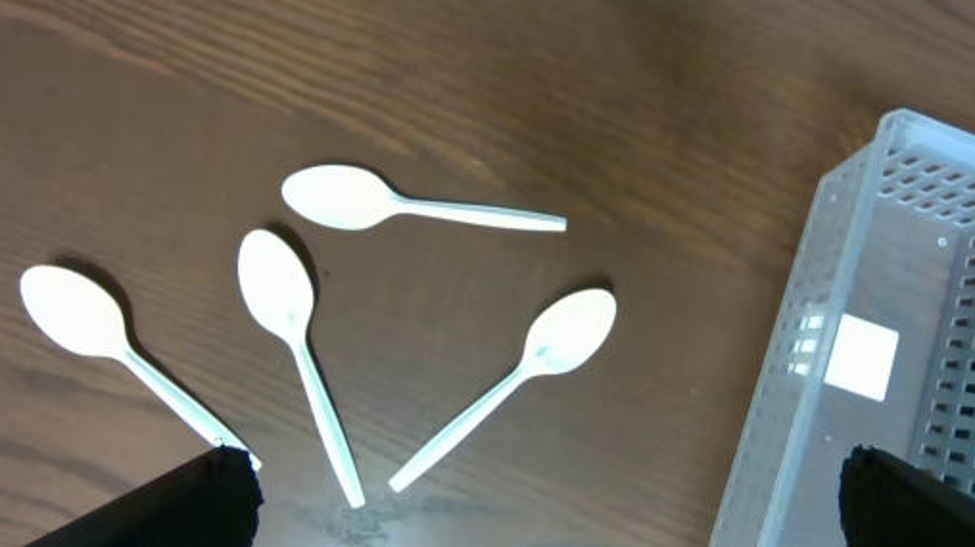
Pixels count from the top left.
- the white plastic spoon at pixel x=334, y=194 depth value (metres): 0.371
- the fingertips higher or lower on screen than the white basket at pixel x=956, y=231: lower
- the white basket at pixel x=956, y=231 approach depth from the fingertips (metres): 0.293
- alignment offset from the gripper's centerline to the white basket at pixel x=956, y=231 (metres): right by 0.265; down by 0.084
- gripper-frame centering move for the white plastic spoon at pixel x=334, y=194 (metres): left by 0.123; down by 0.056
